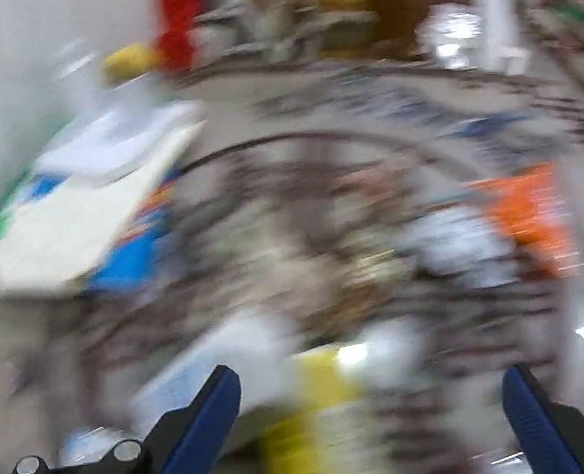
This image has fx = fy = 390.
Input: camera to the spot at [142, 295] longer than camera to the spot at [527, 335]? Yes or no?
Output: yes
Input: What's the distance from my viewpoint to the spot at [216, 237]? A rough figure will do.
Output: approximately 0.36 meters
Input: Would the spot at [326, 127] be more than 0.89 meters from the camera in this shot? Yes or no?
Output: no
Input: The spot at [418, 68] further away than the spot at [247, 185]? Yes or no?
Output: yes
Input: distance camera the spot at [279, 368]
A rough figure will do.
Output: approximately 0.19 meters
Input: If you stretched a string from the spot at [247, 185] straight to the spot at [527, 335], how long would it be? A rough figure will do.
Output: approximately 0.30 meters
